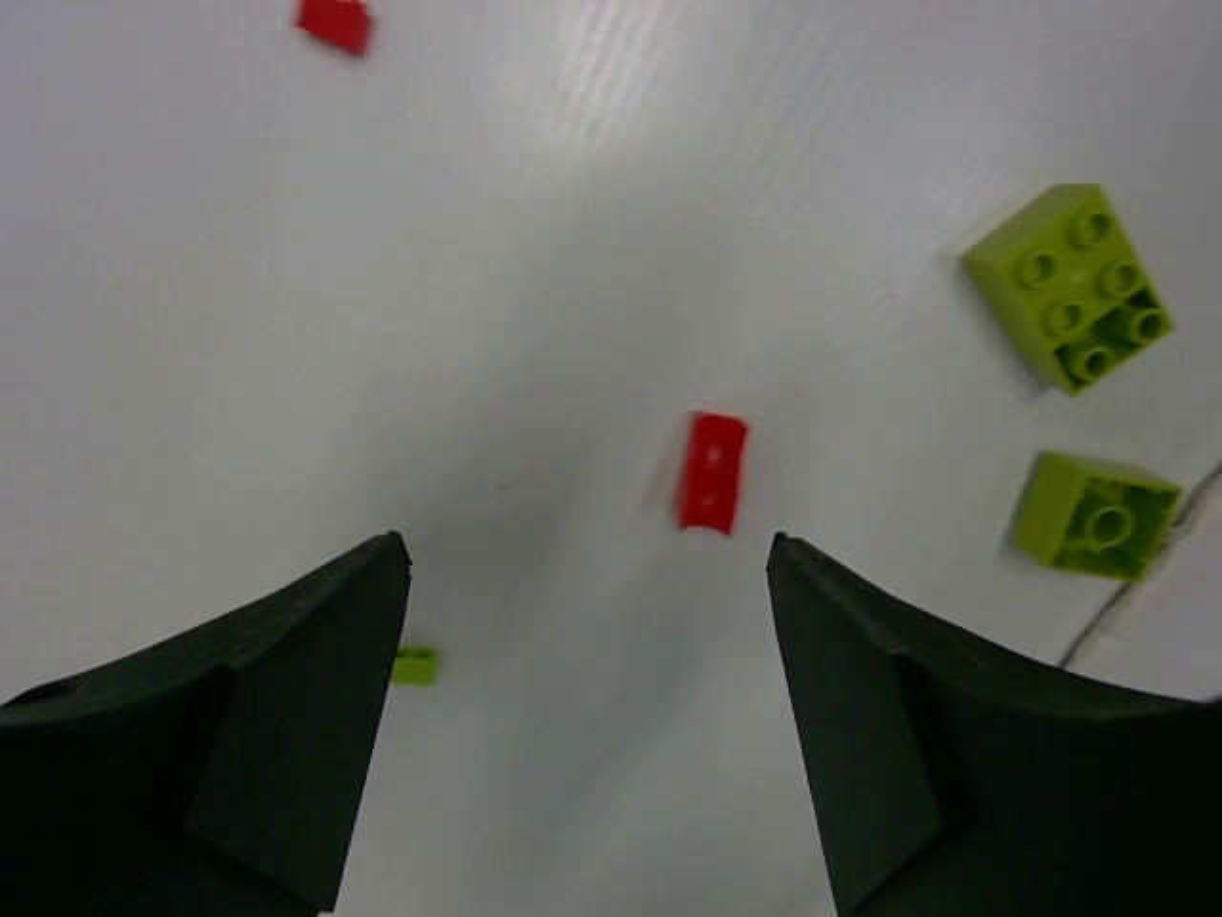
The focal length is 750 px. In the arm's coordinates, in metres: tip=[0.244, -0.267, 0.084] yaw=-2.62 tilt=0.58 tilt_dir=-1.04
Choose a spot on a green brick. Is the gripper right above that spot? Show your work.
Green brick: at (1058, 272)
Spot straight below the gripper: (594, 445)
Offset right in the picture ≈ 0.122 m
Offset up in the picture ≈ 0.051 m
Picture right, in the arm's axes = (cos(yaw), sin(yaw)) = (cos(-2.62), sin(-2.62)) = (-0.867, -0.498)
Picture up, in the arm's axes = (-sin(yaw), cos(yaw)) = (0.498, -0.867)
Move = offset right × picture right + offset up × picture up = 0.122 × (-0.867, -0.498) + 0.051 × (0.498, -0.867) = (-0.080, -0.105) m
New position = tip + move = (0.244, -0.267) + (-0.080, -0.105) = (0.164, -0.372) m
Length of the move = √((-0.080)² + (-0.105)²) = 0.132 m
Lined up (within 0.02 m)? 0.132 ≥ 0.02, so no
